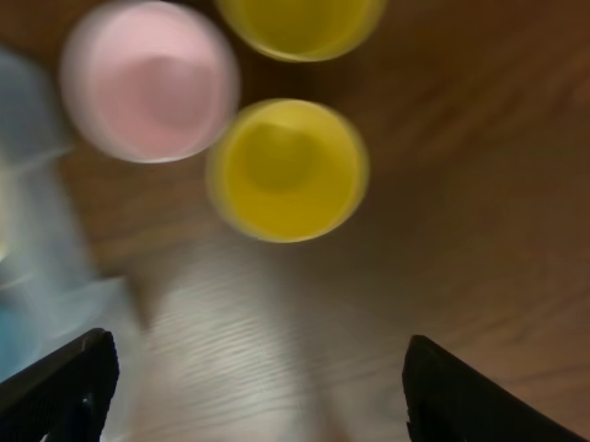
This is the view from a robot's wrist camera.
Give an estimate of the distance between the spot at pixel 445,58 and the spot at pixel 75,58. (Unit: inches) 10.1in
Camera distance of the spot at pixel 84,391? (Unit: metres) 0.076m
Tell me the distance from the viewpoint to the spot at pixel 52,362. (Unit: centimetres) 7.1cm
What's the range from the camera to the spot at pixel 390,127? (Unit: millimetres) 295mm
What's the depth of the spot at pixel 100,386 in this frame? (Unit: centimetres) 8.4cm
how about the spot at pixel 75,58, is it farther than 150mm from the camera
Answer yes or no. yes
